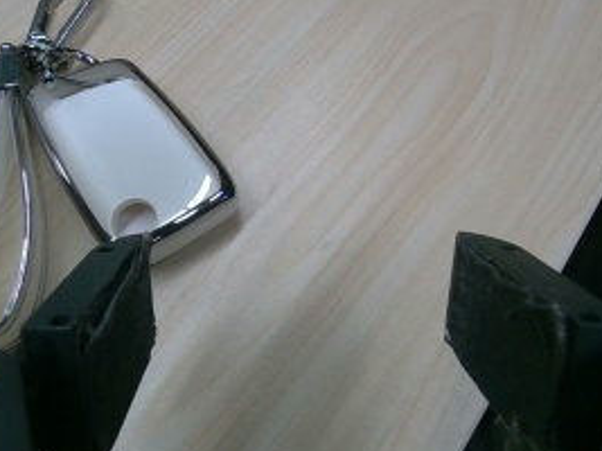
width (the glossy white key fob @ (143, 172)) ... 3.9cm
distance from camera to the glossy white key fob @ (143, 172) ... 13.8cm
